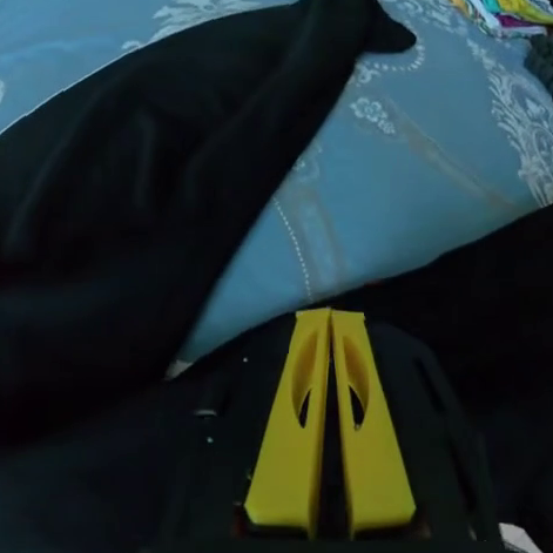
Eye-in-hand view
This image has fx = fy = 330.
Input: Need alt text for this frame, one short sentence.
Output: A robot gripper over dark fabric lying on a patterned bed cover.
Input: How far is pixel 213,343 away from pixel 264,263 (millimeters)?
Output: 75
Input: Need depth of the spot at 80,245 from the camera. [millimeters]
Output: 245
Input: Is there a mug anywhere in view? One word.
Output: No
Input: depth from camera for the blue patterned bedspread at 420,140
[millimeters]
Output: 339
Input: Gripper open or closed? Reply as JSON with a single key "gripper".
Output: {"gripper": "closed"}
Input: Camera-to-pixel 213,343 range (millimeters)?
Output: 239
